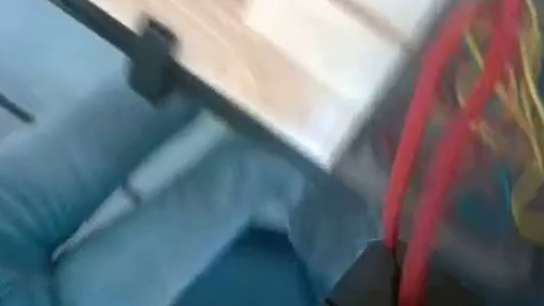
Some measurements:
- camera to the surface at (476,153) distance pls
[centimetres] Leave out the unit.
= 24.6
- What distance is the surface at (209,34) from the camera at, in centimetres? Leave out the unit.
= 30.1
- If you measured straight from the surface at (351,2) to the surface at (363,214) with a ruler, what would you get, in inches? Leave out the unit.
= 5.5
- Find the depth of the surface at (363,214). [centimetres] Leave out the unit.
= 31.2
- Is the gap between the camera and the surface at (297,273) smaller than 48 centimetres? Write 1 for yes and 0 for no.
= 0
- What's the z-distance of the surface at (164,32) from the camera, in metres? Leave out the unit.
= 0.318
